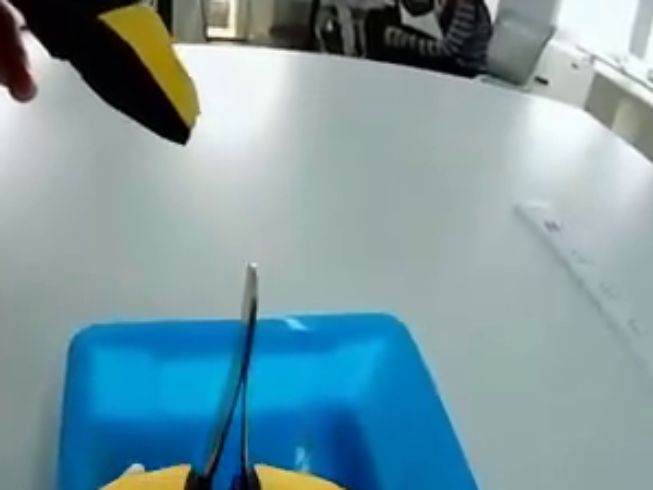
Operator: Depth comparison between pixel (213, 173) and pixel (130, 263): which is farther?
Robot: pixel (213, 173)
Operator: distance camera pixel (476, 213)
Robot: 37.9cm
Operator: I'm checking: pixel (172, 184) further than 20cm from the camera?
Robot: yes
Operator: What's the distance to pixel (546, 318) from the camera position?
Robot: 28.8cm
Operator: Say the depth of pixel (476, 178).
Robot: 44.1cm
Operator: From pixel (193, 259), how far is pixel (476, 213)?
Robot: 24.0cm
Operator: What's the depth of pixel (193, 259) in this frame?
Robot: 25.8cm
